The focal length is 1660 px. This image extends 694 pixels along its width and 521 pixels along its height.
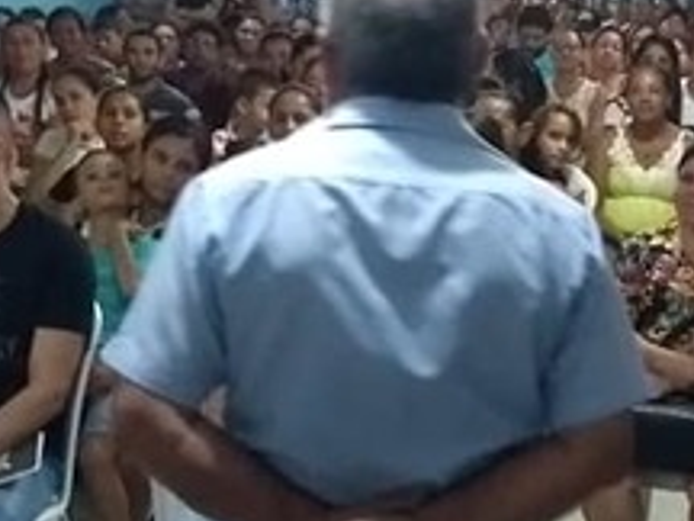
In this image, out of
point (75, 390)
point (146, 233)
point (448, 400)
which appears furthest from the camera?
point (146, 233)

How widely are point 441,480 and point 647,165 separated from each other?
338 centimetres

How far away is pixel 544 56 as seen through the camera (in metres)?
8.18

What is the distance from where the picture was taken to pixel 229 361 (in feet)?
4.95

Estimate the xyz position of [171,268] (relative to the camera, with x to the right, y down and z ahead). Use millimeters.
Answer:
(-153, 8, 1502)

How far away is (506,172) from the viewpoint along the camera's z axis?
150cm

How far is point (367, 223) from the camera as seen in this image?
1445 mm

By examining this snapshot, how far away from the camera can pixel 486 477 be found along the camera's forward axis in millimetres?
1483

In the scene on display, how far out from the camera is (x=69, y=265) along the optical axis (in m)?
3.03

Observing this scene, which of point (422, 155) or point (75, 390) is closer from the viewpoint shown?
point (422, 155)

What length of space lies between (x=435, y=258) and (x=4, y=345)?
1753 mm

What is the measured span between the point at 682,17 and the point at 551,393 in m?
7.88

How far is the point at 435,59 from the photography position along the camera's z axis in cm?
148

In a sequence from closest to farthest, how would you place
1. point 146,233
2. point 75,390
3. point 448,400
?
point 448,400, point 75,390, point 146,233

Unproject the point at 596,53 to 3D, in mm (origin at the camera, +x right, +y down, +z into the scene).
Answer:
(999, -829, 6661)

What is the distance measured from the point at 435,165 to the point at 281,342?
206 mm

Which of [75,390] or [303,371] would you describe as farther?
[75,390]

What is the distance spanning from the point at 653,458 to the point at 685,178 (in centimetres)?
58

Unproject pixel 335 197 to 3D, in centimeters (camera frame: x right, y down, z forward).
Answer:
(-1, -5, 145)

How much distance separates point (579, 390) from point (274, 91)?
348 cm

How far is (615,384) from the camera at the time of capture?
1496 mm

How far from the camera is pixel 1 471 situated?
3.06 metres

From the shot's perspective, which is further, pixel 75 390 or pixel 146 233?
pixel 146 233
